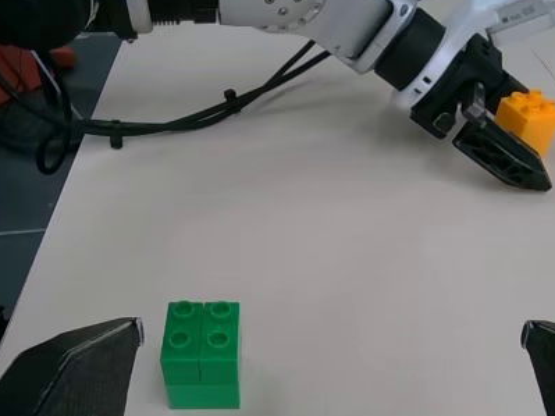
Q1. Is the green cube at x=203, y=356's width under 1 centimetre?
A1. No

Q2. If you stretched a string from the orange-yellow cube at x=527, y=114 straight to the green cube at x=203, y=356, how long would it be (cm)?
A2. About 27.2 centimetres

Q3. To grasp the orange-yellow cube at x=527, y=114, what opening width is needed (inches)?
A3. About 1.6 inches

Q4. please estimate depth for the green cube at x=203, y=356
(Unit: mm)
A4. About 213 millimetres

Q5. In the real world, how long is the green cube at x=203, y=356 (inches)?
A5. About 1.8 inches

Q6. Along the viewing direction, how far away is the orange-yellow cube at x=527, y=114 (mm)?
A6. About 357 millimetres

